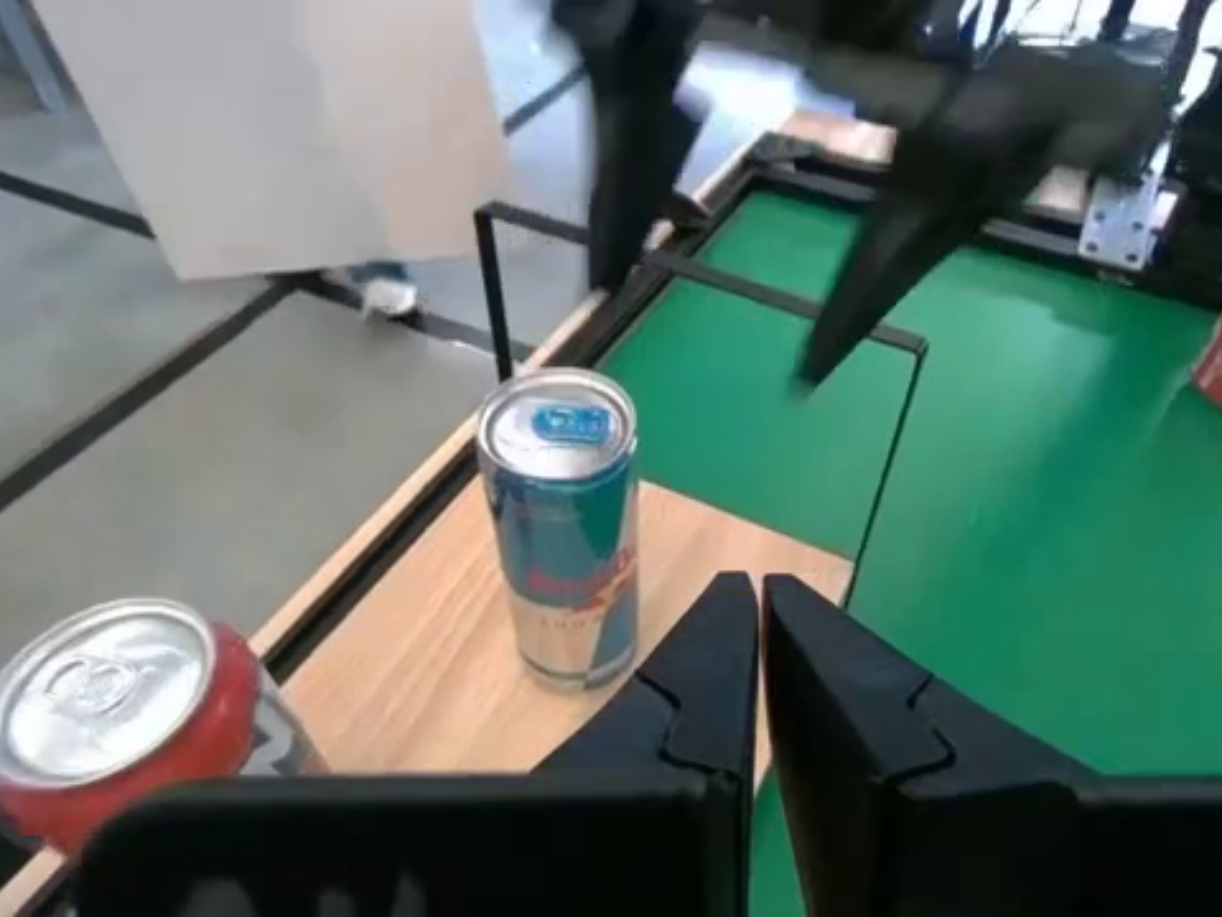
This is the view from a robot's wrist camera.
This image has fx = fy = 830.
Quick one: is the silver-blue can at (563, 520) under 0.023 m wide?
No.
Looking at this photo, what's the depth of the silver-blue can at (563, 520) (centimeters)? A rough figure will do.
About 27 cm.
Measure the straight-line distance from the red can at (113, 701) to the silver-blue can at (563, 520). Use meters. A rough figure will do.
About 0.13 m.
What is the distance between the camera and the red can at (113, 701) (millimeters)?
About 212 mm.
